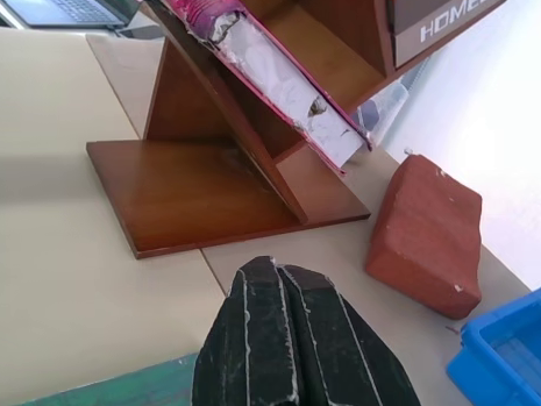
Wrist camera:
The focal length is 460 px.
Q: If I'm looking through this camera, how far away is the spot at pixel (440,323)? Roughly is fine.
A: 482 millimetres
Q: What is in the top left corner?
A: It is a laptop, only partly in view.
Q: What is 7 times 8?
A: It's 56.
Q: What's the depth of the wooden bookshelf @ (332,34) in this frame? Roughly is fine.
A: 453 millimetres
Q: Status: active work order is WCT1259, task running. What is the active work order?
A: The active work order is WCT1259.
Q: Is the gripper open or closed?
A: The gripper looks closed, with its two black fingers together.
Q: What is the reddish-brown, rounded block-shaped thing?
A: It looks like a brick.
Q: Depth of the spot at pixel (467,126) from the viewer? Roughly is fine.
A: 950 millimetres
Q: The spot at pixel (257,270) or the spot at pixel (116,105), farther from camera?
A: the spot at pixel (116,105)
